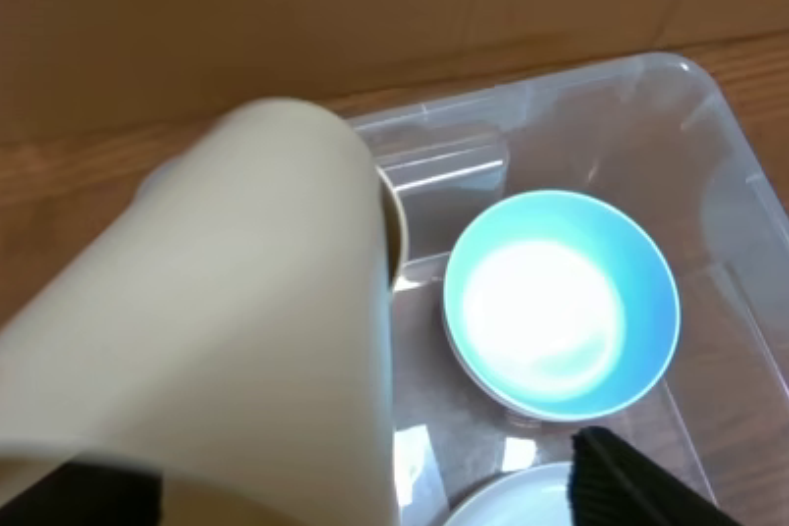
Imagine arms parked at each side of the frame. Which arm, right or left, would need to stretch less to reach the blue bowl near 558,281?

right

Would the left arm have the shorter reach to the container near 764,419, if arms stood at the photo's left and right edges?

no

